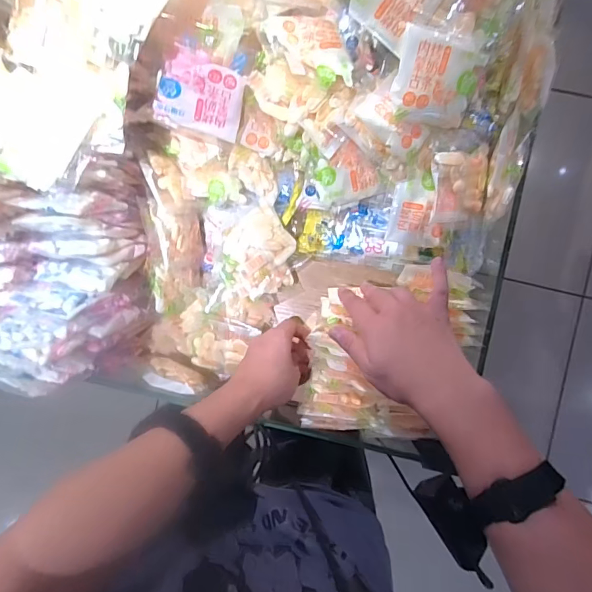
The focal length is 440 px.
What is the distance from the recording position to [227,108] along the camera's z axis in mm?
435

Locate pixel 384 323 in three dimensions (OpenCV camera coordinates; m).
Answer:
(0.084, 0.026, 0.416)

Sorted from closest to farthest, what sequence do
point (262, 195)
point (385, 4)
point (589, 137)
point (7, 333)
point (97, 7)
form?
1. point (97, 7)
2. point (385, 4)
3. point (7, 333)
4. point (262, 195)
5. point (589, 137)

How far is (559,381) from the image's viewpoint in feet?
4.465

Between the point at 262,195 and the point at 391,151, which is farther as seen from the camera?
the point at 262,195

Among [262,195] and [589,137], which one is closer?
[262,195]

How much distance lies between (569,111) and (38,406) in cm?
201.3

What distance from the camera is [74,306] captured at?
0.443m

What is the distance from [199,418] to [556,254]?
1412 millimetres

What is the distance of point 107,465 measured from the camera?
0.328 meters

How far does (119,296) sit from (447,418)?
1.190 feet

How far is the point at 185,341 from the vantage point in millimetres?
557

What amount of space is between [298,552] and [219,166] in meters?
0.404

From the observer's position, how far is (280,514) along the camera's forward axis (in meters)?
0.415

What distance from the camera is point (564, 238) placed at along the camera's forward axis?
139.7cm

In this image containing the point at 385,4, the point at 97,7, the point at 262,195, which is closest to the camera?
the point at 97,7

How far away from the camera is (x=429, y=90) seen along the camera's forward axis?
0.422 meters

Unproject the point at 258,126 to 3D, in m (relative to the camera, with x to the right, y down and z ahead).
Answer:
(-0.040, -0.182, 0.473)

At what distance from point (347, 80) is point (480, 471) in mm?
371

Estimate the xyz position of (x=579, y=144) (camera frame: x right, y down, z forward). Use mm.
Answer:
(868, -466, 1345)

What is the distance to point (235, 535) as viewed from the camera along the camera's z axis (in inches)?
16.27

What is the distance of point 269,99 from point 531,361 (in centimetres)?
124.8

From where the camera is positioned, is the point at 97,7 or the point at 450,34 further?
the point at 450,34
